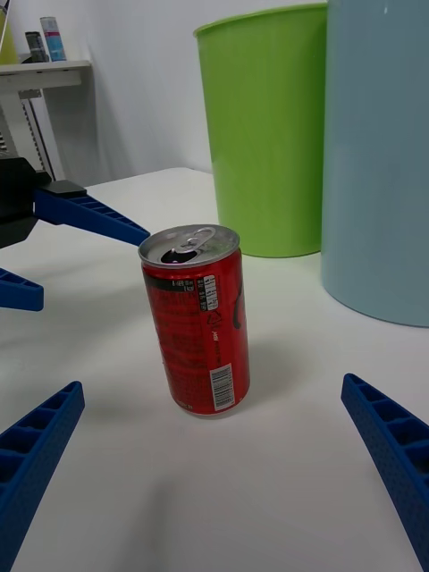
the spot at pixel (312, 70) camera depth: 29.7 centimeters
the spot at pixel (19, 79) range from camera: 122.6 centimeters
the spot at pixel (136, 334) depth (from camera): 29.3 centimeters
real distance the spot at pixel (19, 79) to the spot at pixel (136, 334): 136.3 centimeters
